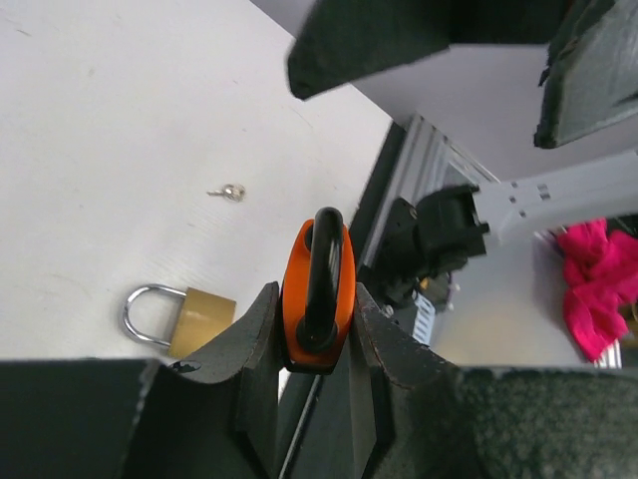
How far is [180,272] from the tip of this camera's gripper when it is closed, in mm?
274

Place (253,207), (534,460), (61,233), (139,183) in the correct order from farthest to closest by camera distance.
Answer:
1. (253,207)
2. (139,183)
3. (61,233)
4. (534,460)

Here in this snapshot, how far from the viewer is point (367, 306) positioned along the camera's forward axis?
115 mm

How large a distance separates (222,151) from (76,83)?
160mm

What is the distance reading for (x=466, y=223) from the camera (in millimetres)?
414

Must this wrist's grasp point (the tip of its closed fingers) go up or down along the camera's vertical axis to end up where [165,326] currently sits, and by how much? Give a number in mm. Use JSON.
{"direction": "down", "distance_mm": 58}

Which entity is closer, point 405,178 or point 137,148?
point 137,148

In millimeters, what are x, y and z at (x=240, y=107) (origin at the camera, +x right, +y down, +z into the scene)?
(-103, -177, 500)

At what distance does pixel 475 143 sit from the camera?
710mm

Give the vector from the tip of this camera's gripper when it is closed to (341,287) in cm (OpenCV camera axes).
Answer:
(0.8, -0.4, -3.1)

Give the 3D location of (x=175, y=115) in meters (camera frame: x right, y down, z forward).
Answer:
(-0.167, -0.149, 0.447)

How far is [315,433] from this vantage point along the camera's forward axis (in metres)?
0.396

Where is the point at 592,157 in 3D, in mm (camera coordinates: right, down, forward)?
(470, -153, 670)

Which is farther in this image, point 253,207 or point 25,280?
point 253,207

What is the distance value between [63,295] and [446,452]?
0.369 metres

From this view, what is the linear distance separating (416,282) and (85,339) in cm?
37.8

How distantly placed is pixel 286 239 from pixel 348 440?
0.229 m

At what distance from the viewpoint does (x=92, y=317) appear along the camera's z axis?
13.14 inches

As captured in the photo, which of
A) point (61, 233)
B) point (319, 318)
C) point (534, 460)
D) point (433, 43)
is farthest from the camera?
point (61, 233)

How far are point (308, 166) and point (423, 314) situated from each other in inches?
9.94

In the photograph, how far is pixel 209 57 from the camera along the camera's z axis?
1.649 ft

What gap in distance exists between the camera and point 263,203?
46.6 cm

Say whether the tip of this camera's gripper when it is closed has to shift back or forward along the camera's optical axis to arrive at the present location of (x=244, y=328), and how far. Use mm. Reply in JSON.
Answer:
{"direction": "back", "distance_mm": 52}

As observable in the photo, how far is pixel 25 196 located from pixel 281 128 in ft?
0.978

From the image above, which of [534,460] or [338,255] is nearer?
[534,460]

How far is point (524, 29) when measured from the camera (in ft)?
0.443

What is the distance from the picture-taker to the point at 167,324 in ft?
1.190
